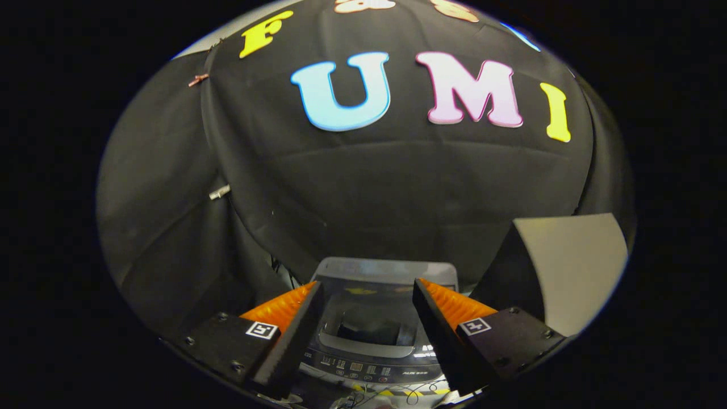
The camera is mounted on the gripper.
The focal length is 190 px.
Input: Tell me how far it is between the surface at 294,274 and the surface at 376,283.
A) 0.230 meters B) 0.121 meters C) 0.831 meters D) 0.437 meters
Output: C
Input: Where along the depth axis is the surface at 376,283, counting from the camera?
A) 0.729 meters B) 0.413 meters C) 1.288 meters
Output: B
Input: I need to know which of the surface at 418,199 and the surface at 358,237 is farther from the camera.
A) the surface at 358,237 B) the surface at 418,199
Output: A
Input: What is the distance between the camera and the surface at 381,185?
A) 1.286 meters B) 0.637 meters
Output: B
Input: Guess how far the surface at 294,274 is from the lens.
A) 0.304 meters B) 1.935 meters C) 1.044 meters D) 0.564 meters
Output: C
Input: 0.3 meters — is the surface at 351,87 closer than that to the camera?
A) Yes B) No
Output: B
Input: In this picture, how far from the camera is the surface at 272,334?
A) 0.061 meters B) 0.043 meters
Output: A
